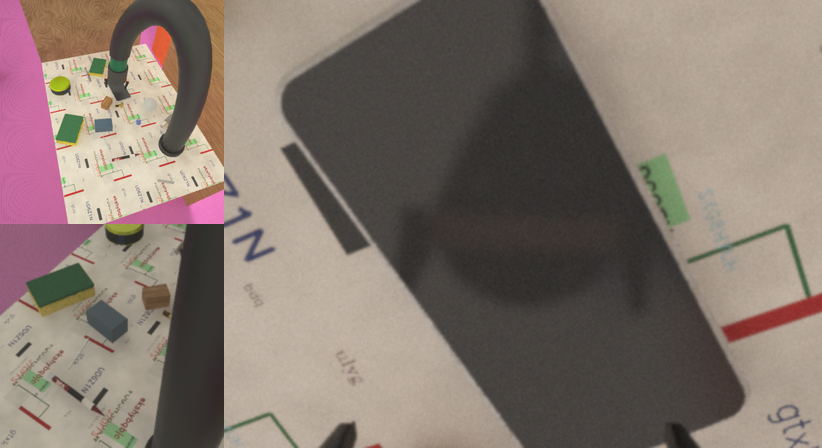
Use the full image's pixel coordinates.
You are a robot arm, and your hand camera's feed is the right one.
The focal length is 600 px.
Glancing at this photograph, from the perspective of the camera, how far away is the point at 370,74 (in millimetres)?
134

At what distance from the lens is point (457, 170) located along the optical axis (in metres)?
0.14

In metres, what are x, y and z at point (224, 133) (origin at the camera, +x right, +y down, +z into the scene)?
(-0.075, -0.023, 0.149)

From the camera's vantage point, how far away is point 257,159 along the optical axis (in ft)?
0.50

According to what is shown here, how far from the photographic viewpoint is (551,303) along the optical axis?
0.516 feet

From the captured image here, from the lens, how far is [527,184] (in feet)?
0.47

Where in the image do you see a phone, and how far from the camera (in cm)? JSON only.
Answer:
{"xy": [514, 217], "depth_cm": 14.7}

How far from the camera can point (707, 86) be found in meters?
0.14

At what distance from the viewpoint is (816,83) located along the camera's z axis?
0.14 meters

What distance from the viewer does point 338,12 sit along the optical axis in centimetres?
13.6
